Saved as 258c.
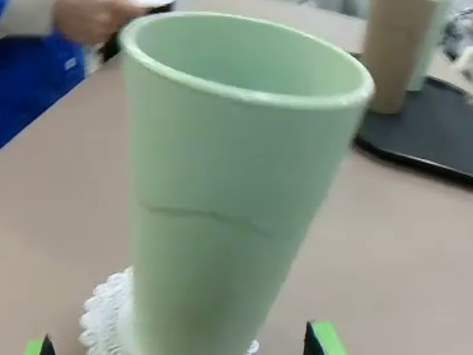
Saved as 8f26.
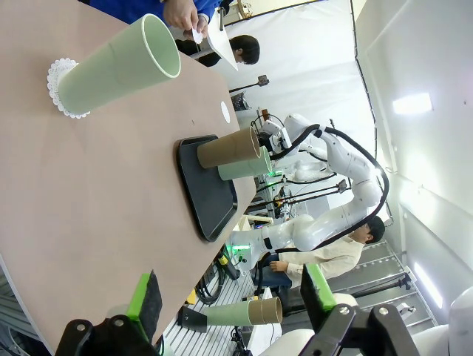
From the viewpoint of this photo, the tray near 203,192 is 68.8 cm away.
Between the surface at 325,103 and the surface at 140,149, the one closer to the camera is the surface at 140,149.
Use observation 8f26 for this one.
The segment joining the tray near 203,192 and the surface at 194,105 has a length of 27.8 cm.
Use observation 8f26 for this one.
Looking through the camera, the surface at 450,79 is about 170.8 cm away.
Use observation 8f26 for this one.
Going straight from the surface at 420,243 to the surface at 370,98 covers 219.1 cm.
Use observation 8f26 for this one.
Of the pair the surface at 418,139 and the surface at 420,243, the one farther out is the surface at 420,243.
